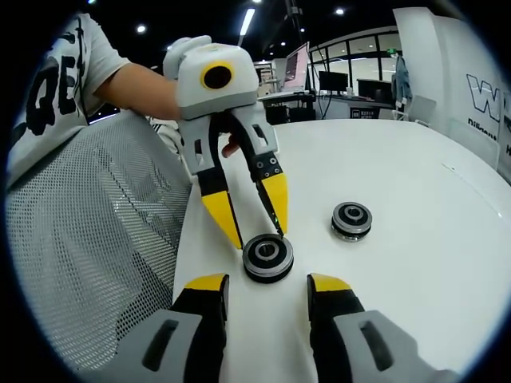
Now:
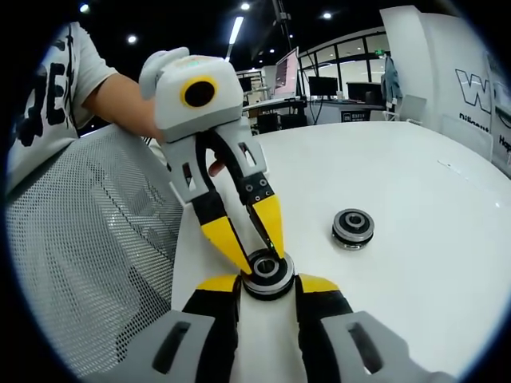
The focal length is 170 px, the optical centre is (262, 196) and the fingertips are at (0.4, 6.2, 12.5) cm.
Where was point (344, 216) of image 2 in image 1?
[343, 208]
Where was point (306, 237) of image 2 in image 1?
[307, 227]
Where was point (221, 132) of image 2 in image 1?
[236, 114]
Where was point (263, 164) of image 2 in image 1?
[275, 145]
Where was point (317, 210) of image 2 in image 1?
[319, 200]
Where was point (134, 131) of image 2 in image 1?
[149, 113]
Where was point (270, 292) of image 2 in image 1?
[269, 274]
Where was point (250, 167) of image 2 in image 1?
[262, 147]
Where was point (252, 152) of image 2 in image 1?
[265, 134]
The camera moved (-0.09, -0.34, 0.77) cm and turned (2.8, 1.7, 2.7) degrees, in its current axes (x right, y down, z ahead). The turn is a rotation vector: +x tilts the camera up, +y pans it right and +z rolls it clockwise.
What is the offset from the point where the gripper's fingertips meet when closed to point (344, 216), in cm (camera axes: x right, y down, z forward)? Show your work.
Same point in image 1: (343, 208)
Lens distortion: small
With the camera's turn undone = (343, 208) rotated by (-2.8, -1.7, -2.7) degrees = (338, 212)
Disparity in x = 338 − 344 = -6 px, too small to triangulate
Estimated depth ≈ 15.2 cm
Right of the camera ≈ 8.1 cm
Down from the camera ≈ 2.0 cm
From the fingertips = (right, down, depth) − fingertips = (8.1, 2.0, 15.2) − (0.4, 6.2, 12.5) = (7.7, -4.2, 2.7) cm
Between the fingers? no
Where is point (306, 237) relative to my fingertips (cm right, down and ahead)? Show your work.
Same point in image 1: (307, 227)
Lens distortion: small
With the camera's turn undone = (307, 227) rotated by (-2.8, -1.7, -2.7) degrees = (304, 233)
Disparity in y = 233 − 237 = -4 px, too small to triangulate
Estimated depth ≈ 16.3 cm
Right of the camera ≈ 4.5 cm
Down from the camera ≈ 4.1 cm
From the fingertips = (right, down, depth) − fingertips = (4.5, 4.1, 16.3) − (0.4, 6.2, 12.5) = (4.1, -2.1, 3.8) cm
Between the fingers? no
